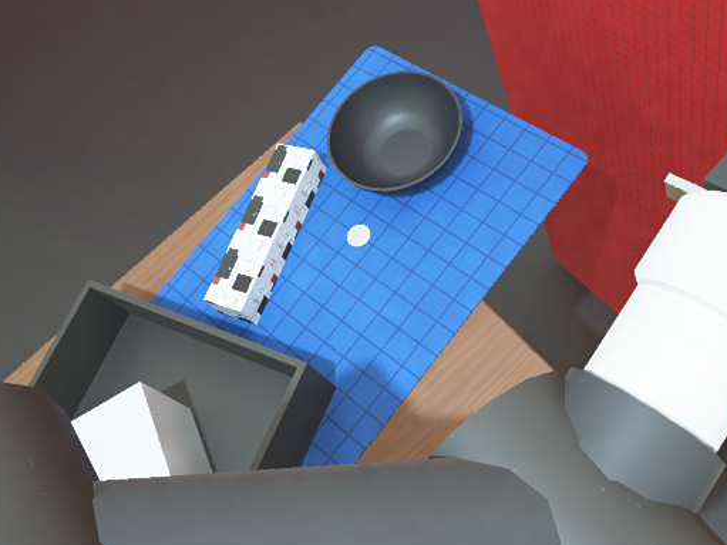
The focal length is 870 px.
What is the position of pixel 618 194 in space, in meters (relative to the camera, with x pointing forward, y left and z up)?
(1.125, -0.332, 0.102)

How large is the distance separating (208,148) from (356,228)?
1.276m

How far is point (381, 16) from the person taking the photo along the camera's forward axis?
6.790ft

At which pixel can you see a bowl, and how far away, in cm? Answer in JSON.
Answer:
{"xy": [394, 133], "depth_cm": 90.5}

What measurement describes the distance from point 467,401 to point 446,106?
0.981 ft

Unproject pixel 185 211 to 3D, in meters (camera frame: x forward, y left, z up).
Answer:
(2.017, 0.413, 0.142)

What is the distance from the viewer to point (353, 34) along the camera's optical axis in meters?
2.074

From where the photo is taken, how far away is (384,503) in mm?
347

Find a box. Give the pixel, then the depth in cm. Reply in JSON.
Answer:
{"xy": [266, 234], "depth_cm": 86.1}

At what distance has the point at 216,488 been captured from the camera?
1.087 feet

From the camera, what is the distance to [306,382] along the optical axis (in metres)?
0.758

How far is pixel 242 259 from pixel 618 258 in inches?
27.60

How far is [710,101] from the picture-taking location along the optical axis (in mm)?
759

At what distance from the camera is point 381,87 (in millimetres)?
892

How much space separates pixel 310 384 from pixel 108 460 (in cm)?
18.2

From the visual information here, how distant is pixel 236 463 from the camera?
0.812 m
